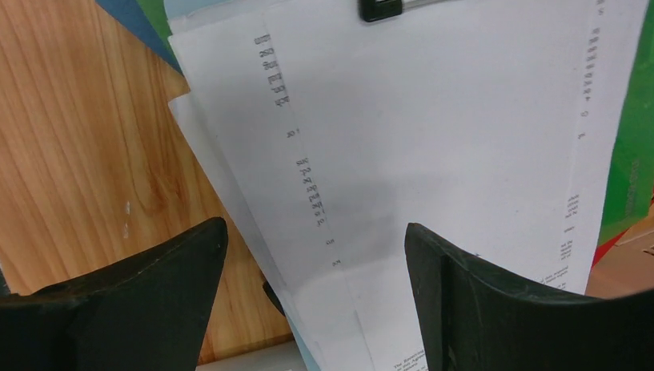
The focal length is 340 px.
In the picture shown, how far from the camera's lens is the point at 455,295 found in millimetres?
88

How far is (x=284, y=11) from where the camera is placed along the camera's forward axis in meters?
0.112

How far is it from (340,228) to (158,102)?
3.65 inches

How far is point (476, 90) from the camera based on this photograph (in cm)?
15.2

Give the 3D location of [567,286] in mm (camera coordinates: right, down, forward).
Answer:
(186, 78, 262)

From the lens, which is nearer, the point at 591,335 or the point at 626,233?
the point at 591,335

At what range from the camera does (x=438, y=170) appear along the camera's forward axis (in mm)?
164

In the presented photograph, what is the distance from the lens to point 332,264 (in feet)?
0.541

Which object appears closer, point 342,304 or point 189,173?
point 189,173

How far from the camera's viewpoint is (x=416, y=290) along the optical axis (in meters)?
0.126

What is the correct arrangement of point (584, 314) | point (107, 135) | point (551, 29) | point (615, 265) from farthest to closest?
1. point (615, 265)
2. point (551, 29)
3. point (107, 135)
4. point (584, 314)

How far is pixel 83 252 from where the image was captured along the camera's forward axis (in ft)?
0.465

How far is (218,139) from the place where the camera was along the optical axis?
0.122 metres

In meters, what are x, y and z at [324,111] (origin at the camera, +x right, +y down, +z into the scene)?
(-0.001, -0.028, 0.132)

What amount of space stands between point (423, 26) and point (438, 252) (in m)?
0.085

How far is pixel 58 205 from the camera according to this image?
13.2cm

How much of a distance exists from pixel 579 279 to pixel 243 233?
10.54 inches

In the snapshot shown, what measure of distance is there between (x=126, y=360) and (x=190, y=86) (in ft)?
0.262

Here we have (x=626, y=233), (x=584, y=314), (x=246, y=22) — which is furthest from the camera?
(x=626, y=233)

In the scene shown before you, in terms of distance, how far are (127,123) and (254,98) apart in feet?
0.178

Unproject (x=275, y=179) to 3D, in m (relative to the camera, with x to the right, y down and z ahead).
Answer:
(-0.020, -0.002, 0.136)

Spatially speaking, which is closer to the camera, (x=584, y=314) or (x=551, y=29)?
(x=584, y=314)

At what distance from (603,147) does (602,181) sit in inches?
1.05
